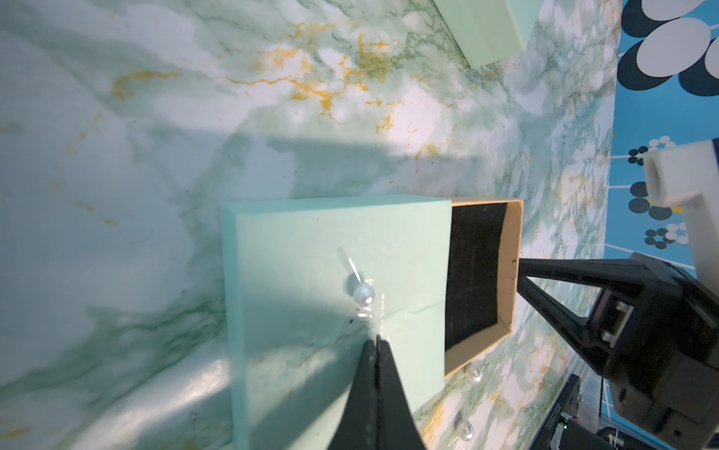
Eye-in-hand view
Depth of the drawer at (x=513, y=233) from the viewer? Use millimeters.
172 millimeters

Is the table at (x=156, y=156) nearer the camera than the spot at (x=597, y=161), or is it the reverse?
The table at (x=156, y=156)

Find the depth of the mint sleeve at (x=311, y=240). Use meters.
0.079 meters

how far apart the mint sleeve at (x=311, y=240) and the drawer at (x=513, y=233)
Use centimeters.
15.0 centimeters

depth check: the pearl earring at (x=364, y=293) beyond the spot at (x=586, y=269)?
No

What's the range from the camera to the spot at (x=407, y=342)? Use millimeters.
111 millimeters

